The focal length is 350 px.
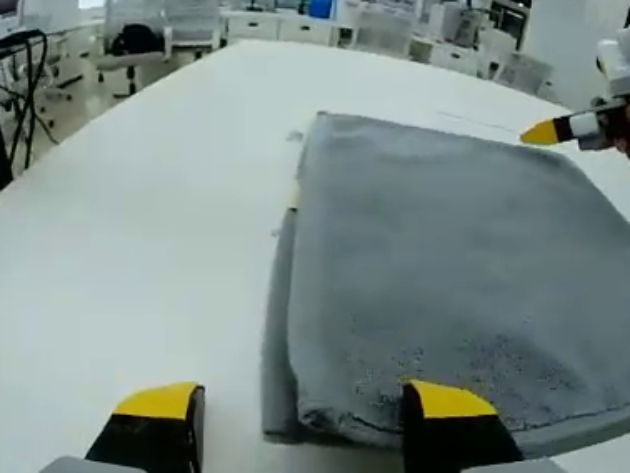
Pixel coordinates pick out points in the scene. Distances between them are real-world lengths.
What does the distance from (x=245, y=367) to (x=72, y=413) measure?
0.257ft

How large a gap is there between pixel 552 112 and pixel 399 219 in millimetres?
937

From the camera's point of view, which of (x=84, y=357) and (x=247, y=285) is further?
(x=247, y=285)

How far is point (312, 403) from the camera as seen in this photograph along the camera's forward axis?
0.371 feet

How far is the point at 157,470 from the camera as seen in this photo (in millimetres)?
63

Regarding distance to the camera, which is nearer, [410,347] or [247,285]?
[410,347]

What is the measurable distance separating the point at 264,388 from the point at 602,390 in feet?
0.587

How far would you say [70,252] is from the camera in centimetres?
17.2

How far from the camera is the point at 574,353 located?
0.152 metres

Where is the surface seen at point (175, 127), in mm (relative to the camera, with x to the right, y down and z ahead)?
(-141, -109, 326)

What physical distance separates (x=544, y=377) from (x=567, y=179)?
345 mm

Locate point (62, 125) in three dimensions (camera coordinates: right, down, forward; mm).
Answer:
(-1914, -816, 2070)

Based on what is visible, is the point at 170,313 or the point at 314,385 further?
the point at 170,313

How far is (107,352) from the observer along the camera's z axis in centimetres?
13.0

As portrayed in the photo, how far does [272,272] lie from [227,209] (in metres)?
0.065

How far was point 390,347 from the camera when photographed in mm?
146

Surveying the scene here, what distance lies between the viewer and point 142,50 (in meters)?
1.970

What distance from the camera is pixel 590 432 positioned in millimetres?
112

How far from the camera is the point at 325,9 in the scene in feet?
9.612

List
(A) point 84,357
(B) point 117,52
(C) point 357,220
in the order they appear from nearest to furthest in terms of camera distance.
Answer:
(A) point 84,357 < (C) point 357,220 < (B) point 117,52

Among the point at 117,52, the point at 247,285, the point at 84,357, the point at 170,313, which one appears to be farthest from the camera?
the point at 117,52

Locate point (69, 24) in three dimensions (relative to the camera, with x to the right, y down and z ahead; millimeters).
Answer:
(-2265, -1906, 2191)

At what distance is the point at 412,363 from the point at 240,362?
73 millimetres
